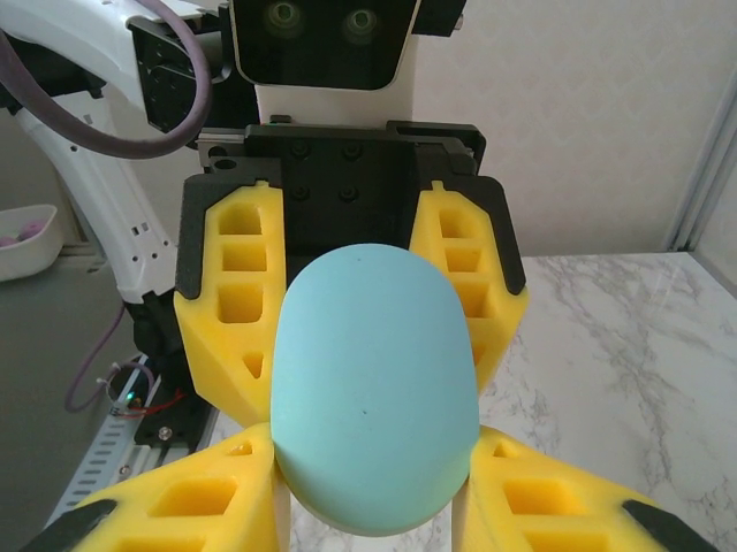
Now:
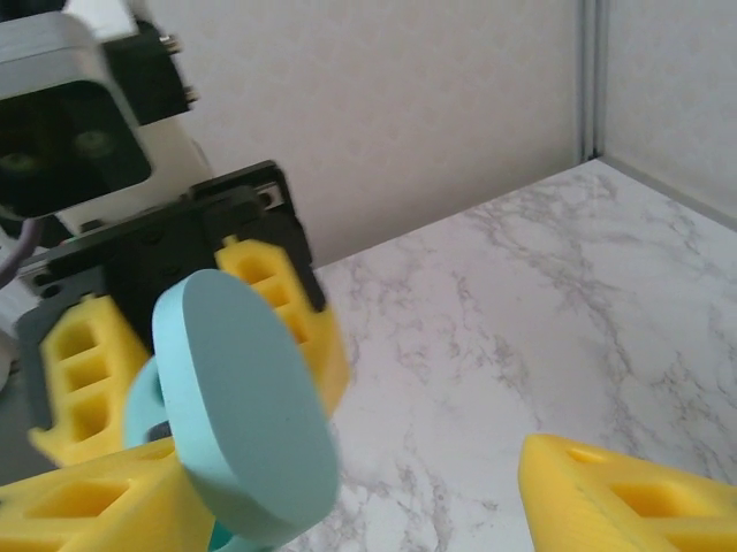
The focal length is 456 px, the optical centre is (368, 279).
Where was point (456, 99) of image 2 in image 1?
[571, 146]
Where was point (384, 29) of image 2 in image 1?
[529, 55]
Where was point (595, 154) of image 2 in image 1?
[687, 247]
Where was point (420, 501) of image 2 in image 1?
hidden
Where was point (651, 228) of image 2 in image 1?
[727, 341]
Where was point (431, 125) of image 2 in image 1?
[536, 163]
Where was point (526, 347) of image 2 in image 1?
[565, 414]
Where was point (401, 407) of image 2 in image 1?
hidden
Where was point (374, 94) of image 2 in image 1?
[494, 115]
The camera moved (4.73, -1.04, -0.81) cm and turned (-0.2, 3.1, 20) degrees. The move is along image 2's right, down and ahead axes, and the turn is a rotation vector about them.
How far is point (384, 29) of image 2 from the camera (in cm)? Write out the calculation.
Same point in image 1: (529, 55)
Lens distortion: small
Without the rotation = (529, 55) rotated by (0.2, -3.1, -20) degrees = (418, 19)
Shift in x = 418 − 384 = 34 px
Pixels from centre = 418 − 368 = 50 px
Depth = (focal length × move right − pixels from centre × move ahead) ÷ shift = (456 × 4.73 − 50 × (-0.81)) ÷ 34 = (2156.88 − (-40.5)) ÷ 34 = 2197.38 ÷ 34 = 64.6 cm
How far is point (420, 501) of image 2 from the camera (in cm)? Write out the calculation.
Same point in image 1: hidden, so can't triangulate
Depth ≈ 42.2 cm
